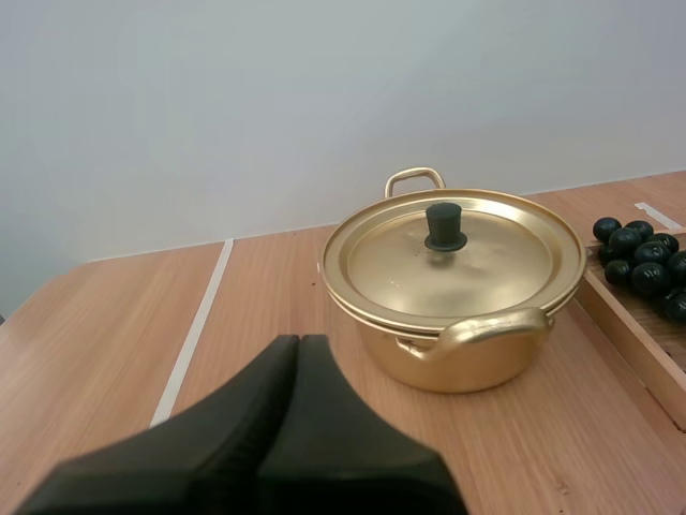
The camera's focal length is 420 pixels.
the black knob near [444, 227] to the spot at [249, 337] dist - 18.7 centimeters
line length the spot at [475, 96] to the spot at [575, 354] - 27.5 centimeters
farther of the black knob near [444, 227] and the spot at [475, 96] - the spot at [475, 96]
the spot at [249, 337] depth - 34.9 centimeters
